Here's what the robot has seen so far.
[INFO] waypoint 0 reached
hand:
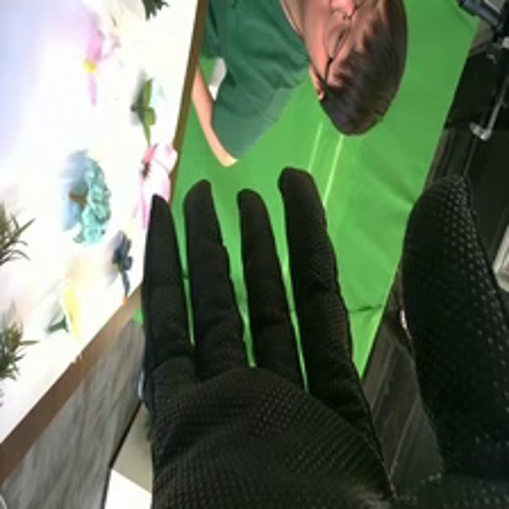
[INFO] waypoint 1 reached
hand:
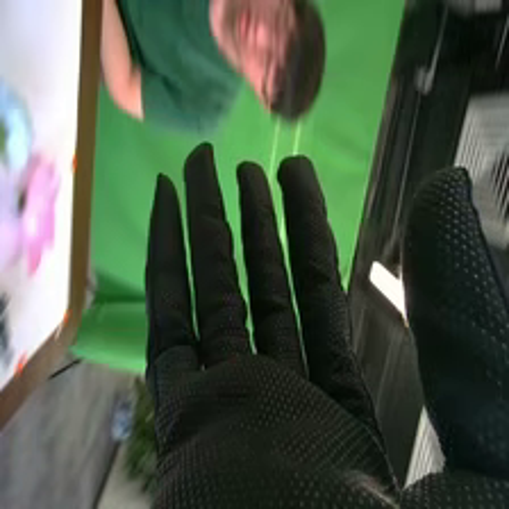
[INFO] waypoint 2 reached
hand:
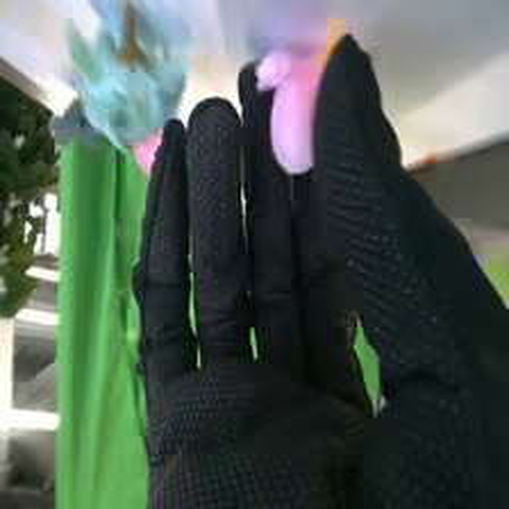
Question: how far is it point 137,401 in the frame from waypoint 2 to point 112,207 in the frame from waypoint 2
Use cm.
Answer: 54.5

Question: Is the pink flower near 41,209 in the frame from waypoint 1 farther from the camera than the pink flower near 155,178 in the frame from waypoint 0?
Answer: No.

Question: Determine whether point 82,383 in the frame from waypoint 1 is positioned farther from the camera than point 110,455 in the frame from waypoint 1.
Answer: No.

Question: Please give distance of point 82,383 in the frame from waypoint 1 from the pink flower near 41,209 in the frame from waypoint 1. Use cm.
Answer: 199.0

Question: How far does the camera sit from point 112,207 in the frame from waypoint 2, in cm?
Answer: 124.1

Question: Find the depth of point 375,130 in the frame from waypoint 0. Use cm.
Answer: 132.4

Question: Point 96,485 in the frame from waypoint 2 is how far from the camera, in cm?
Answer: 123.7

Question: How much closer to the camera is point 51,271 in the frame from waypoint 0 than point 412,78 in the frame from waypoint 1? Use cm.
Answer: 227.8

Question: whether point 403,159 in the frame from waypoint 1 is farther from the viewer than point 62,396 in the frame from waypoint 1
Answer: Yes.

